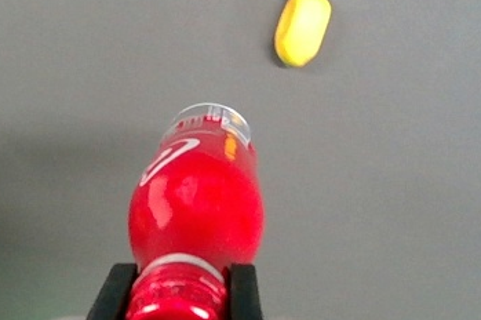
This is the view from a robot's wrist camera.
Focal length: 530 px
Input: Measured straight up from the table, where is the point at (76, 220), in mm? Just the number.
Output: 0
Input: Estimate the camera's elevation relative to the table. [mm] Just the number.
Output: 601
